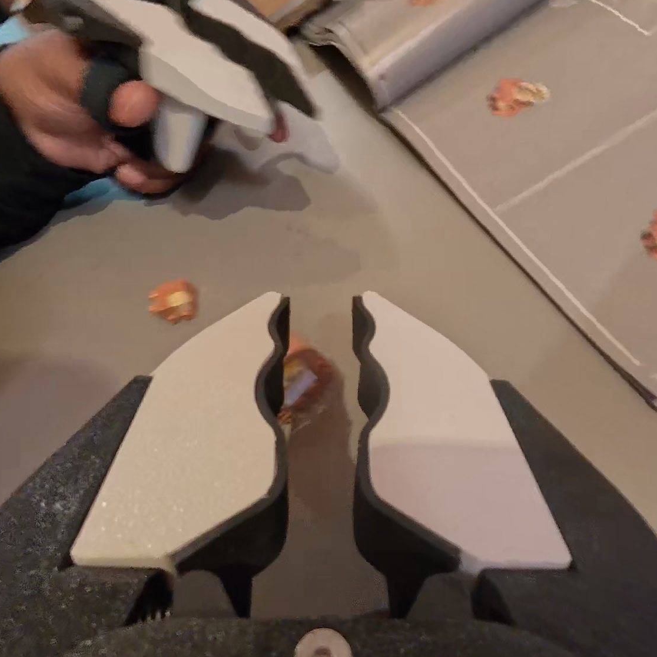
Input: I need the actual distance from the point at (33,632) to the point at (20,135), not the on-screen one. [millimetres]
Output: 302 millimetres
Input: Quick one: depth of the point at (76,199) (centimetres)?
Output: 34.4 centimetres
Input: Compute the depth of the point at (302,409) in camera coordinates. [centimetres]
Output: 19.6 centimetres
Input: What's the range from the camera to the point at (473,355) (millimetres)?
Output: 179 millimetres
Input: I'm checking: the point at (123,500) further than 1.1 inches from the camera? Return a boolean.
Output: true
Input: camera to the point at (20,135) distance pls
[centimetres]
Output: 27.5 centimetres
